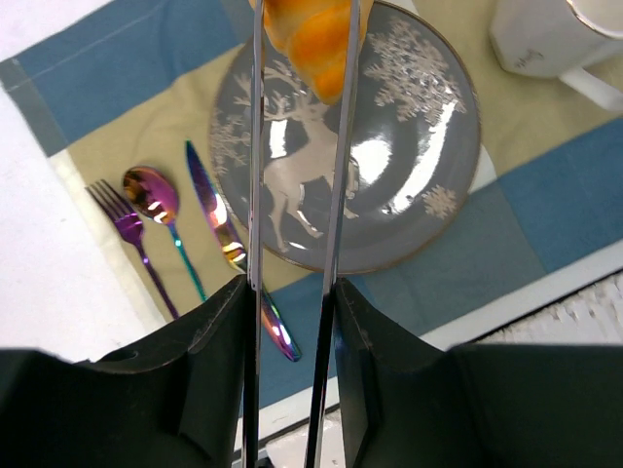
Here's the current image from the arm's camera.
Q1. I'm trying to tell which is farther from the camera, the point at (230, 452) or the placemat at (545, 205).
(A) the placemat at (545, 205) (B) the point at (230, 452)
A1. A

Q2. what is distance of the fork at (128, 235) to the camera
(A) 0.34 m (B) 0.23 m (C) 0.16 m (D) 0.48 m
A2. A

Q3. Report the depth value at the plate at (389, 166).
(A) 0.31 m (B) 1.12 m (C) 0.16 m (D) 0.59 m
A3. A

